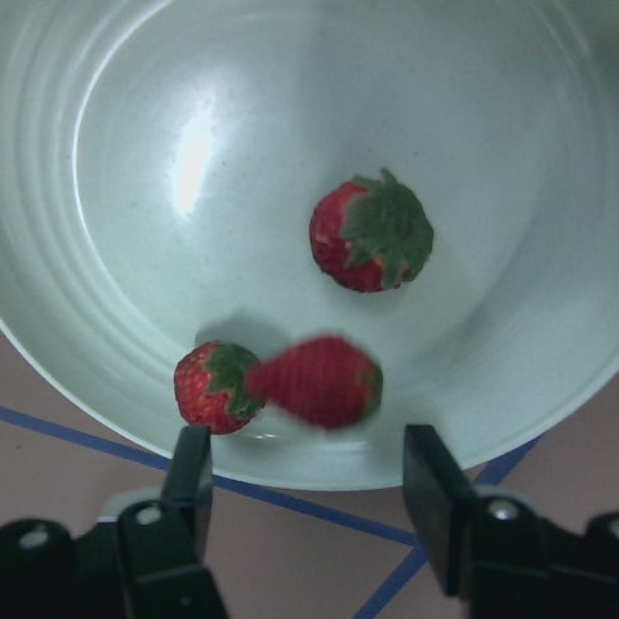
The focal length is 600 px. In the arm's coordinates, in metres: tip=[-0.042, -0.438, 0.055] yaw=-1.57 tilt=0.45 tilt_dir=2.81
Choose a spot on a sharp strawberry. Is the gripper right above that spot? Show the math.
Sharp strawberry: at (214, 384)
Spot straight below the gripper: (319, 374)
Error right in the image ~ -0.034 m
Error up in the image ~ -0.010 m
Image right, in the arm's axes = (cos(yaw), sin(yaw)) = (cos(-1.57), sin(-1.57)) = (0.001, -1.000)
Image up, in the arm's axes = (-sin(yaw), cos(yaw)) = (1.000, 0.001)
Move = error right * image right + error up * image up = -0.034 * (0.001, -1.000) + (-0.010) * (1.000, 0.001) = (-0.010, 0.034) m
New position = tip + move = (-0.042, -0.438) + (-0.010, 0.034) = (-0.052, -0.404) m
Distance to move = sqrt((-0.010)**2 + 0.034**2) = 0.035 m
Lined up (within 0.02 m)? 0.035 >= 0.02, so no
